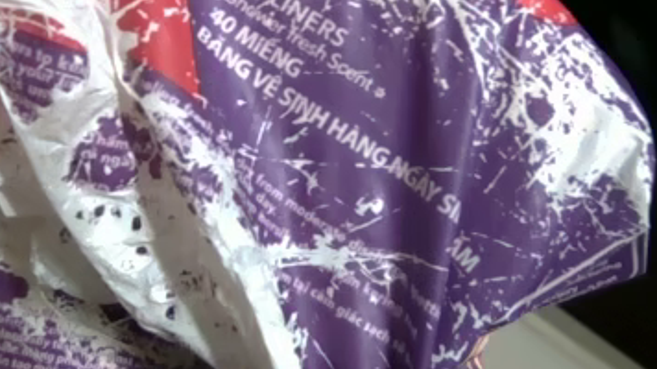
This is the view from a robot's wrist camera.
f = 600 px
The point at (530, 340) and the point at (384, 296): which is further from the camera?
the point at (530, 340)
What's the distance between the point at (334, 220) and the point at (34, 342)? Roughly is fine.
4 cm
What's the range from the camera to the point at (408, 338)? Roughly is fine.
7 cm
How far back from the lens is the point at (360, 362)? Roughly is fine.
7 cm
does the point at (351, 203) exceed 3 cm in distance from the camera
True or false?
true
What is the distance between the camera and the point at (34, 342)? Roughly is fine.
8 cm
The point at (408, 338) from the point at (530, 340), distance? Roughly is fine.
61 cm
